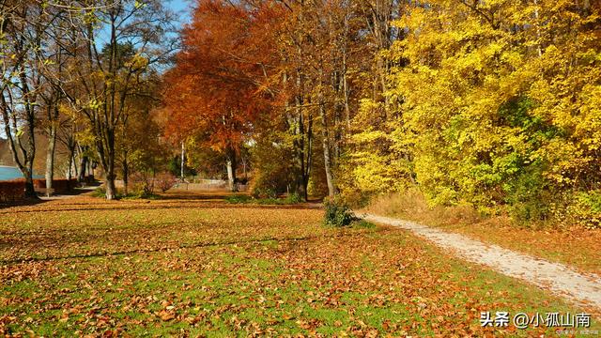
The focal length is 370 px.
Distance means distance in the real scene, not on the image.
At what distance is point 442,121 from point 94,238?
12.6m

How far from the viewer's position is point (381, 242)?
11.3m

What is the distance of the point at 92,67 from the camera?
22172 millimetres

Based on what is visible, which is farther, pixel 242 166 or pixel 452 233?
pixel 242 166

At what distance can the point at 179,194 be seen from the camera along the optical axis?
3114 cm

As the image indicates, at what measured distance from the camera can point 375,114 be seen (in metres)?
19.4

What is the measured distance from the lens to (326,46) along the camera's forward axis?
19297 millimetres

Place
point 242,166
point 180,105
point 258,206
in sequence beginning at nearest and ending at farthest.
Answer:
point 258,206 < point 180,105 < point 242,166

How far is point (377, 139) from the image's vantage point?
765 inches

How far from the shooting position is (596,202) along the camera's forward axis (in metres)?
11.1

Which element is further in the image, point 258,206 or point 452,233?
point 258,206

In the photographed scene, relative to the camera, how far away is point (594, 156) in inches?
471

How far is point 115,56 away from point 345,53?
46.0ft

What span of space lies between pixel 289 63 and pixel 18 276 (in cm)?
1852

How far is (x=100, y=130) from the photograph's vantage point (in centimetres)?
2331

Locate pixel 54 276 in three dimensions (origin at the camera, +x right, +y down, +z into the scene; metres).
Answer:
(-4.60, 2.01, 6.91)

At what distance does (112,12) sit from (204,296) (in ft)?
67.0

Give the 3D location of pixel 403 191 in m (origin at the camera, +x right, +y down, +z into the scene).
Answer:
(4.98, 1.07, 17.88)

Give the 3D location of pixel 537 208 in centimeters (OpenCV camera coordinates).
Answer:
(770, 130, 1199)

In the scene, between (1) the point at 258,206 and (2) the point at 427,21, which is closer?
(2) the point at 427,21

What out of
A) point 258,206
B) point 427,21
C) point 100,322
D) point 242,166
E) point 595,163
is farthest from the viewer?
point 242,166

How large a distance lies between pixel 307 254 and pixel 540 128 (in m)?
9.09

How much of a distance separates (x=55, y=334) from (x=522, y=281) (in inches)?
322
